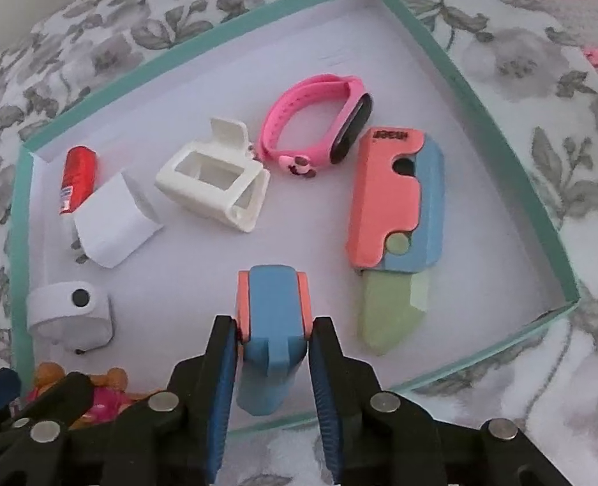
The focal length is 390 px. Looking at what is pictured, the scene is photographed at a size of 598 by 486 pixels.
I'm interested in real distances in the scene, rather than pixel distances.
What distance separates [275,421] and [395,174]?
0.12 metres

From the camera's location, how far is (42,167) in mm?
261

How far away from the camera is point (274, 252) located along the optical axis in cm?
19.7

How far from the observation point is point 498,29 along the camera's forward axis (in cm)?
20.8

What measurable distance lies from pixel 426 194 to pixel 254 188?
82 millimetres

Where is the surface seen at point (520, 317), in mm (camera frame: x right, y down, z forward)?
(103, 35, 159)

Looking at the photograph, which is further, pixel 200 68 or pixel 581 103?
pixel 200 68

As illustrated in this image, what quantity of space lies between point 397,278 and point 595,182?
128 mm

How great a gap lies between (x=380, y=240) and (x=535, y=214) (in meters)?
0.07

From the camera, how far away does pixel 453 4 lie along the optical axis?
22.3 centimetres

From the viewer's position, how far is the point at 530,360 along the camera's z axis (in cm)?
15.3

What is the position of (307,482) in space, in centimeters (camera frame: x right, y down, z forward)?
(0.6, 11.2, 16.0)

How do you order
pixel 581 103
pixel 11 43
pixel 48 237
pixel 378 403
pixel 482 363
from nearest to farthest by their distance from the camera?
pixel 378 403 < pixel 482 363 < pixel 581 103 < pixel 48 237 < pixel 11 43

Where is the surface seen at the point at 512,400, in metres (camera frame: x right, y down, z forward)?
(0.098, 0.072, 0.150)

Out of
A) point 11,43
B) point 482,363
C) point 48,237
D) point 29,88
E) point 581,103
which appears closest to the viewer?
point 482,363

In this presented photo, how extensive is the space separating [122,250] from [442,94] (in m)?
0.20

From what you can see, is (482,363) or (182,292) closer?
(482,363)

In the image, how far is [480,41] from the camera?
20.8 cm

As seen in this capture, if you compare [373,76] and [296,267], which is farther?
[373,76]

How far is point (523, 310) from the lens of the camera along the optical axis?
0.16m

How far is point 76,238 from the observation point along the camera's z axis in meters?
0.22

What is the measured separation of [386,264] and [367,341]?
3.4 centimetres

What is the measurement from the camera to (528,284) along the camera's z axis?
0.16 meters
